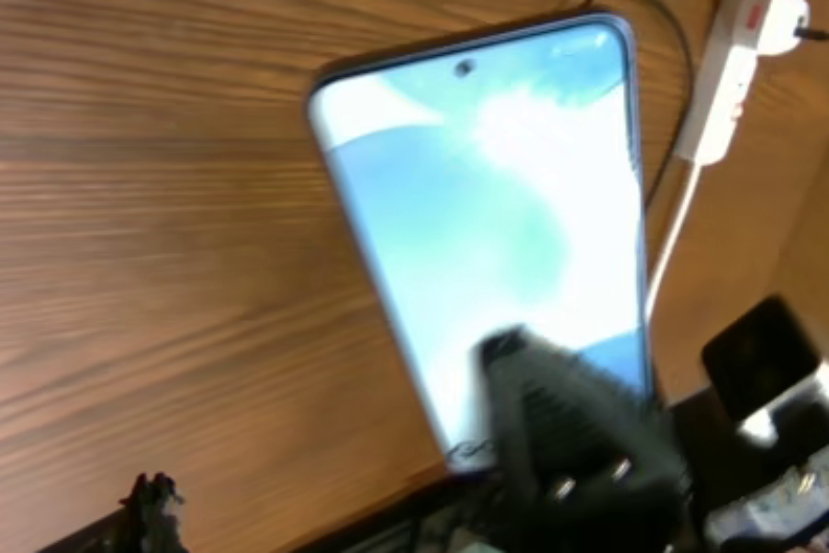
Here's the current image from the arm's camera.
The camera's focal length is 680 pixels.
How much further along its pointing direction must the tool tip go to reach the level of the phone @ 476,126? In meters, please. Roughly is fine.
0.09
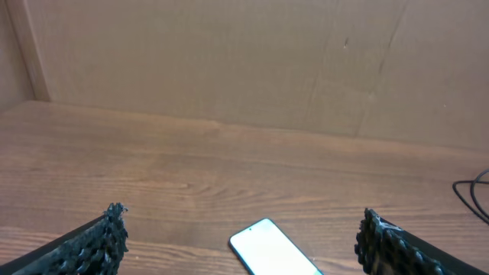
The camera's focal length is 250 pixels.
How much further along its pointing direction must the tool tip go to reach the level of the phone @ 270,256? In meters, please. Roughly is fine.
0.15
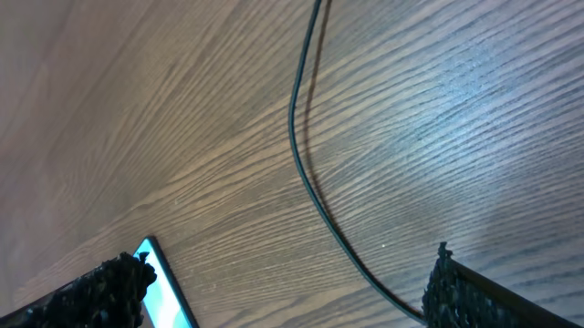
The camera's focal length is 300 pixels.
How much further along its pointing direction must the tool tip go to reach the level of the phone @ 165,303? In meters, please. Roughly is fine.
0.18
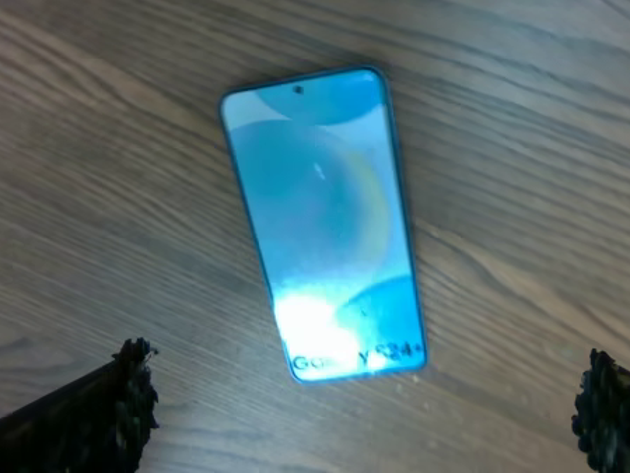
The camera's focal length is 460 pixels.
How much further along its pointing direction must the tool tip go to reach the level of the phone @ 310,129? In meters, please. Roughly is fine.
0.13
